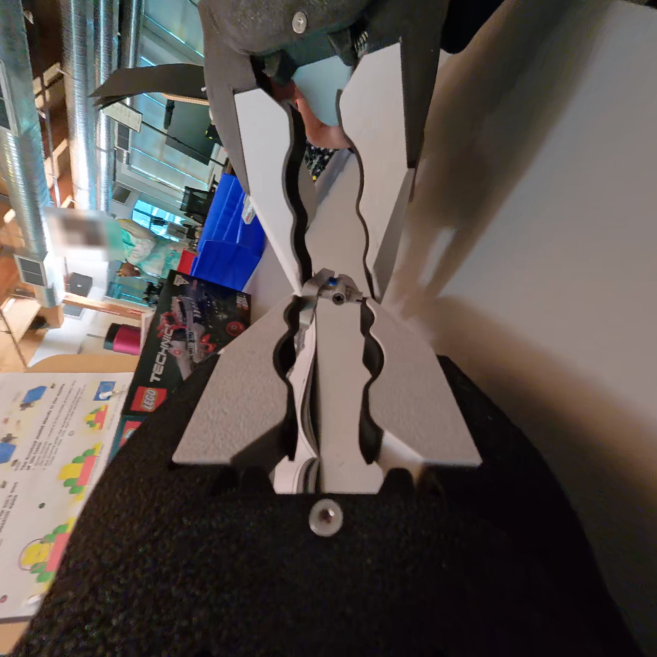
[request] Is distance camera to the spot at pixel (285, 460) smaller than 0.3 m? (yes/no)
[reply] yes
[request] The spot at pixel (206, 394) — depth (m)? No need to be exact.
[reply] 0.08
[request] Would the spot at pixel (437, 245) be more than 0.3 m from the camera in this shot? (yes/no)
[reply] no
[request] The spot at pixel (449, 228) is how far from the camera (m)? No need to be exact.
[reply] 0.16
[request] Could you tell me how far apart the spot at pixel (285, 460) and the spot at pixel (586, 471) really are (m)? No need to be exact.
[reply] 0.21
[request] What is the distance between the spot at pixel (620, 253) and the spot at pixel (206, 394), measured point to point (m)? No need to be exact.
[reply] 0.14
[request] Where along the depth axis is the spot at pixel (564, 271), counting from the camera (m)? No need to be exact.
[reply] 0.11
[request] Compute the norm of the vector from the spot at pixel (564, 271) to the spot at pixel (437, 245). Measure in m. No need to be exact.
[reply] 0.07
